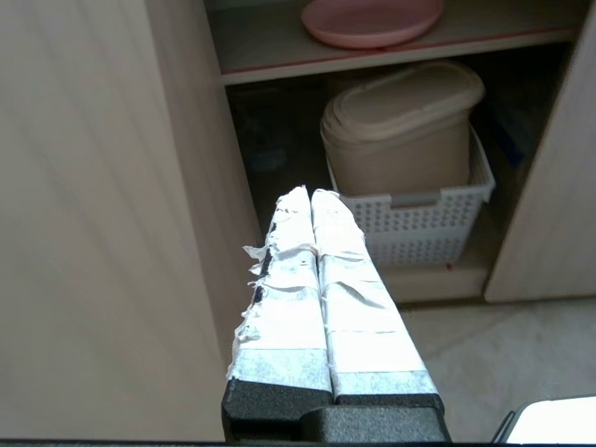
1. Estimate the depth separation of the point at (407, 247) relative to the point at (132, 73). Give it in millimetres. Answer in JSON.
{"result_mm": 492}
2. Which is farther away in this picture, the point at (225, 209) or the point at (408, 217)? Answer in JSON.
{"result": "point at (408, 217)"}
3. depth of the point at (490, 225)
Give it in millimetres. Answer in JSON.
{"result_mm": 794}
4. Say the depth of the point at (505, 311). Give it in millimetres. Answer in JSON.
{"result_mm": 807}
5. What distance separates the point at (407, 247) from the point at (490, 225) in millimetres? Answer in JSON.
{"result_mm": 168}
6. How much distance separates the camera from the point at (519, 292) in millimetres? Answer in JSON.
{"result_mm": 763}
